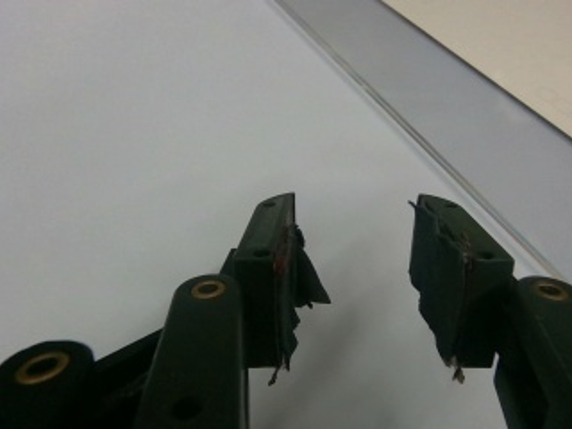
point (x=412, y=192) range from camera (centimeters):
16
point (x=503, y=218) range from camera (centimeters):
15
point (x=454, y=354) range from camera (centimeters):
8
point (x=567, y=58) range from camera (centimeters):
21
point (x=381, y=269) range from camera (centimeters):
14
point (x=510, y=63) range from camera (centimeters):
20
